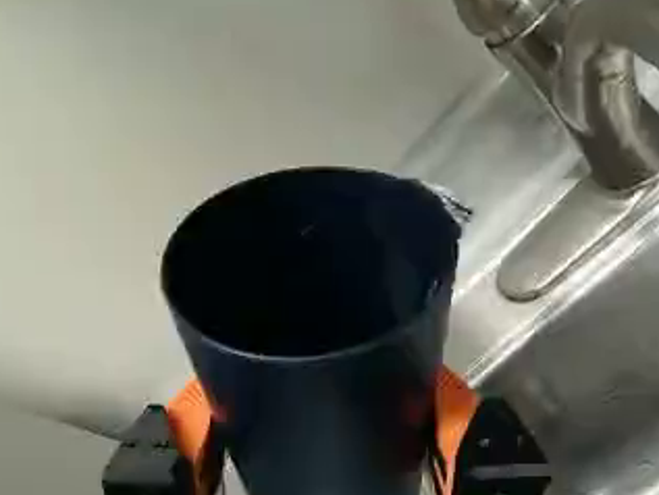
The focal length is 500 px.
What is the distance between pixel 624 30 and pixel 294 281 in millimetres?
135

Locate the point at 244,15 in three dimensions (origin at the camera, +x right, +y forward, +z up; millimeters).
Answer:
(-61, 367, 163)

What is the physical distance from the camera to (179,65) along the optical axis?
0.375m

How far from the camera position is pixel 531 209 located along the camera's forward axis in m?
0.430

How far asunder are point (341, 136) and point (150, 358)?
0.297 meters

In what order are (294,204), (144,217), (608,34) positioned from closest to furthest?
(294,204) < (608,34) < (144,217)

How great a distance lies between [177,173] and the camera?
0.414 metres

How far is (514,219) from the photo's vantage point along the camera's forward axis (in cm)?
43.9

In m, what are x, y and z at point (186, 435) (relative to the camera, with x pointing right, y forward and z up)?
(-0.042, 0.138, -0.055)

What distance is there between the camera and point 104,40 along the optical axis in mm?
356

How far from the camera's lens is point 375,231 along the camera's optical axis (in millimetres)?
136

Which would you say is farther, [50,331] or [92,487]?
[50,331]

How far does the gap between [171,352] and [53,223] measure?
0.173 metres

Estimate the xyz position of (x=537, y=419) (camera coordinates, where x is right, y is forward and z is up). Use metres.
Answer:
(0.172, 0.402, -0.143)

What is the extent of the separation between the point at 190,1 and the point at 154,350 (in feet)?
1.057

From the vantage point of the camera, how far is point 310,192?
13.3 cm

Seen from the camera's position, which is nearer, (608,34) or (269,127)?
(608,34)

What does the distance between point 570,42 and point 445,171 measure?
212mm

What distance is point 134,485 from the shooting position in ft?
0.379

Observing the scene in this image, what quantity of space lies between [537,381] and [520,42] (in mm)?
247

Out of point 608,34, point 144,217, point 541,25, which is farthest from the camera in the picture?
point 144,217

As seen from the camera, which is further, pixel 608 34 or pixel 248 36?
pixel 248 36

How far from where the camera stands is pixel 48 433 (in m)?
0.408
